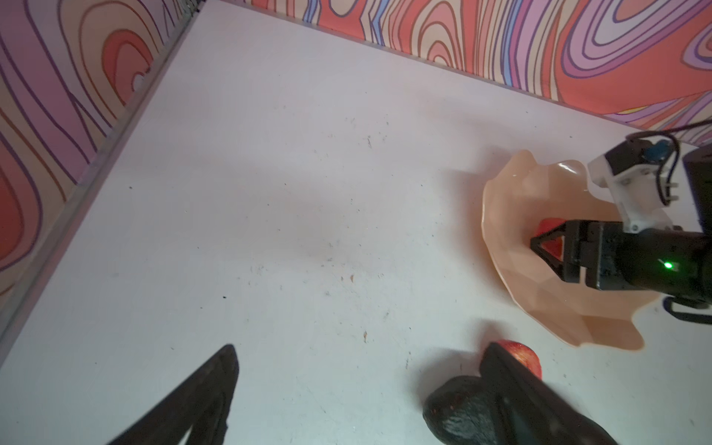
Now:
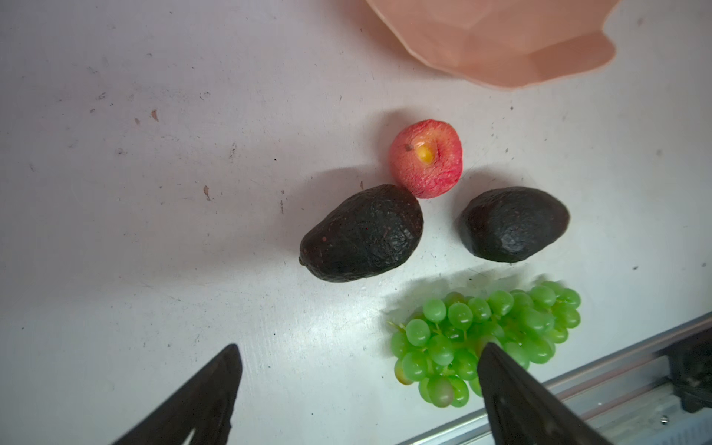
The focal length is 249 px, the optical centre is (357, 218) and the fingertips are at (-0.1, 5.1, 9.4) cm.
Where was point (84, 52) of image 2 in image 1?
[330, 235]
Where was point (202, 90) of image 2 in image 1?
[380, 272]
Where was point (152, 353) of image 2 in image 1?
out of view
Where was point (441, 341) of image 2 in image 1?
out of view
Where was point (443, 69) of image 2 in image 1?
[524, 308]
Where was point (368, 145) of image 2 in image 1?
[469, 338]
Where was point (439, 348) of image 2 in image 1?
out of view
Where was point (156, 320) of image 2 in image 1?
[305, 423]
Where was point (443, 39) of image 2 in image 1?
[524, 286]
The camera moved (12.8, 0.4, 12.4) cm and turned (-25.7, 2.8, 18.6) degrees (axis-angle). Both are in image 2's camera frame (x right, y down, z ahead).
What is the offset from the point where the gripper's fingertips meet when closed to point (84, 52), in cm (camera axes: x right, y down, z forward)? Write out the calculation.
Same point in image 1: (330, 235)
Lens distortion: small
Corrected for the turn = (330, 235) rotated by (25.7, -2.8, -18.6) degrees = (304, 131)
Parallax in x = 304 - 84 = 220 px
Pixels from centre = 304 - 357 = -53 px
Depth = (focal length * move right - pixels from centre * move ahead) / parallax = (249 * 12.8 - (-53) * 12.4) / 220 = (3187.2 - (-657.2)) / 220 = 3844.4 / 220 = 17.5 cm
Right of the camera ≈ -19.2 cm
Down from the camera ≈ -10.9 cm
Offset = (right, down, depth) - fingertips = (-19.2, -10.9, 17.5) - (-0.1, 5.1, 9.4) = (-19.1, -16.0, 8.1) cm
Between the fingers? no
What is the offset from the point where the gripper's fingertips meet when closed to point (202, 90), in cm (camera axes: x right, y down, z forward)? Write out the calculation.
Same point in image 1: (380, 272)
Lens distortion: small
Corrected for the turn = (380, 272) rotated by (25.7, -2.8, -18.6) degrees = (366, 152)
Parallax in x = 366 - 202 = 164 px
Pixels from centre = 366 - 357 = 9 px
Depth = (focal length * move right - pixels from centre * move ahead) / parallax = (249 * 12.8 - 9 * 12.4) / 164 = (3187.2 - 111.6) / 164 = 3075.6 / 164 = 18.8 cm
Right of the camera ≈ -11.8 cm
Down from the camera ≈ -9.1 cm
Offset = (right, down, depth) - fingertips = (-11.8, -9.1, 18.8) - (-0.1, 5.1, 9.4) = (-11.7, -14.2, 9.4) cm
Between the fingers? no
